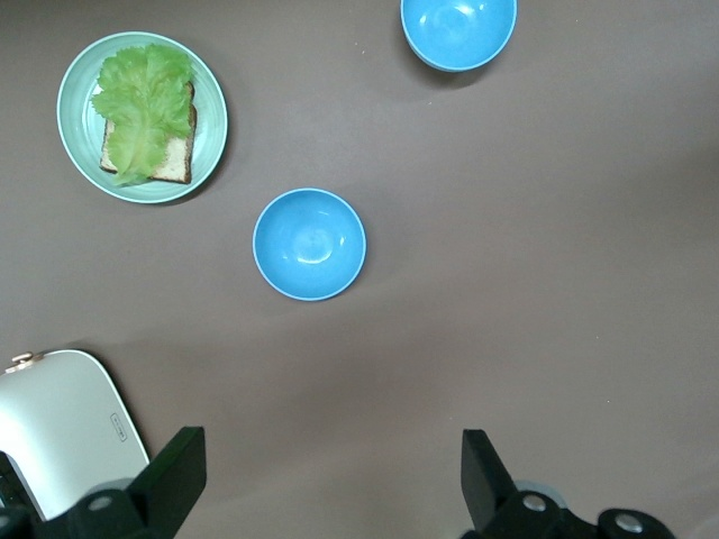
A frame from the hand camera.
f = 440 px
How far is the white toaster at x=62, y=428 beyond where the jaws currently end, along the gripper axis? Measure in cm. 29.0 cm.
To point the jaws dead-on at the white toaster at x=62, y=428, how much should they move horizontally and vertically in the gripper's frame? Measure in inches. Move 12.4 in left and 5.1 in down.
